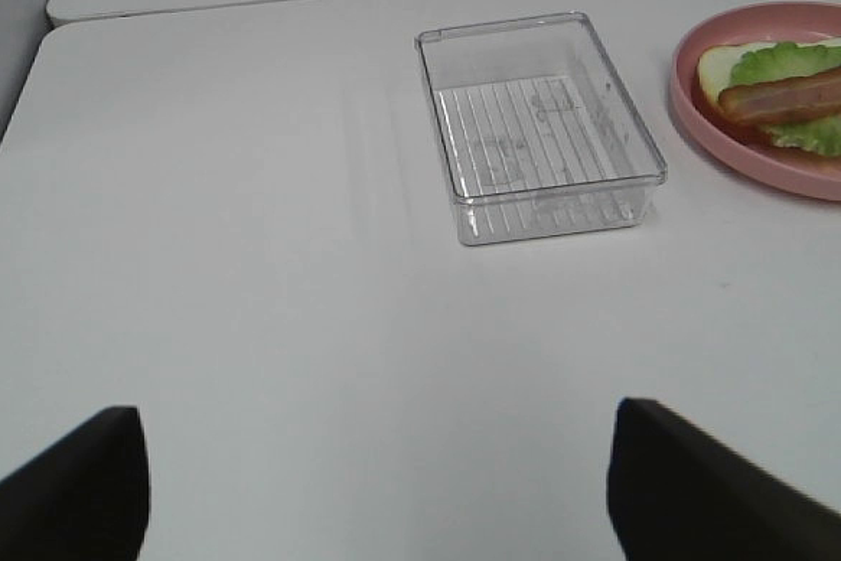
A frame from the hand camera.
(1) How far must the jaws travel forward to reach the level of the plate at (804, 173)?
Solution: 34.7 centimetres
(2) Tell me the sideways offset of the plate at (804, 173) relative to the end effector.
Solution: right: 27.9 centimetres
